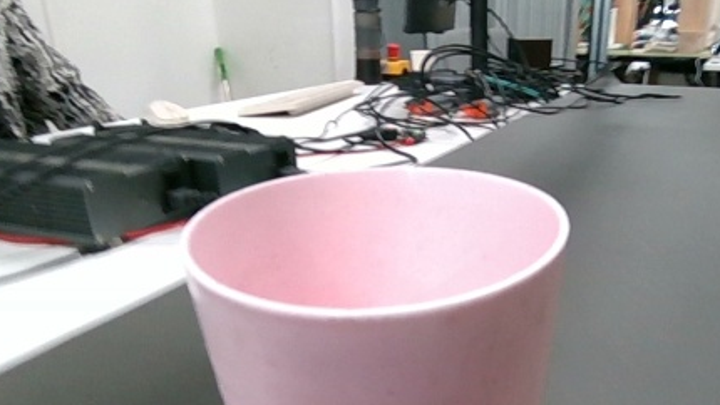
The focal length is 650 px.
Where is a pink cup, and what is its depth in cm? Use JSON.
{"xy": [419, 394], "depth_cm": 9.8}
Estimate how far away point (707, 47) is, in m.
2.87
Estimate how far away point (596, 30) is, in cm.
167.9
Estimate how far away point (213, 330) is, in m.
0.10
